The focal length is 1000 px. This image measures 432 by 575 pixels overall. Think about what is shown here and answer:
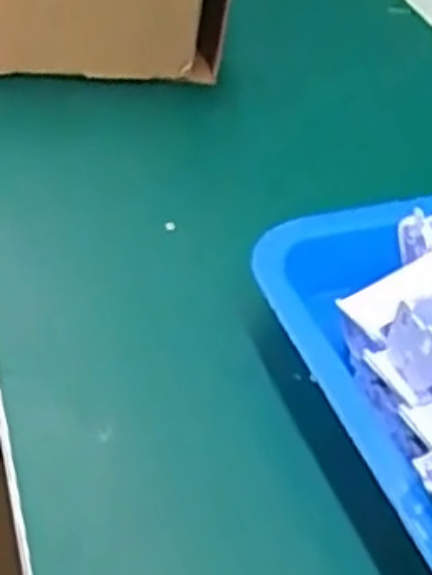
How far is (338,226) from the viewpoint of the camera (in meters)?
0.487

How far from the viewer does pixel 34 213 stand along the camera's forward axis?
2.228ft

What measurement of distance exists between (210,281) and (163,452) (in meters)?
0.141

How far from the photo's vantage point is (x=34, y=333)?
74.0cm

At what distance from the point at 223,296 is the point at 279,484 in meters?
0.148

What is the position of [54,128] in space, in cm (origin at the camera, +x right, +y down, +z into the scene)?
(-10.5, -10.2, 64.0)

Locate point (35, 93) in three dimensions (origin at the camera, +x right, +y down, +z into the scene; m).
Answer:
(-0.116, -0.124, 0.630)

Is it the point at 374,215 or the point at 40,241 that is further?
the point at 40,241

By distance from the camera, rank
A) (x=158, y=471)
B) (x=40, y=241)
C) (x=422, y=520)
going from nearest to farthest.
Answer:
(x=422, y=520), (x=40, y=241), (x=158, y=471)

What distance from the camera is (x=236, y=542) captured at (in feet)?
2.611

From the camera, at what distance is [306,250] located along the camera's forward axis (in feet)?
1.549

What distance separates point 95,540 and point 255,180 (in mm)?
324

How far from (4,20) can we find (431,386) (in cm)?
34.4

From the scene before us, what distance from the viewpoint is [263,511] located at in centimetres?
78.4

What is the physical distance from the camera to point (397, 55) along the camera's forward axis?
0.722 m

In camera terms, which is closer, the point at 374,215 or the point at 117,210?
the point at 374,215

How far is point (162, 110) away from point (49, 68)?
0.078 meters

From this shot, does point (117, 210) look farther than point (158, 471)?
No

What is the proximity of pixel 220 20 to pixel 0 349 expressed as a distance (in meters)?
0.296

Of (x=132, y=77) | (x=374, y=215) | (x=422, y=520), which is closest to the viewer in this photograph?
(x=422, y=520)

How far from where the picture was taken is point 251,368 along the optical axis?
74.9 centimetres

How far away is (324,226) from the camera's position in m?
0.484

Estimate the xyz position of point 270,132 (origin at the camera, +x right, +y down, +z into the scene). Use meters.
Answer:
(0.036, -0.102, 0.661)
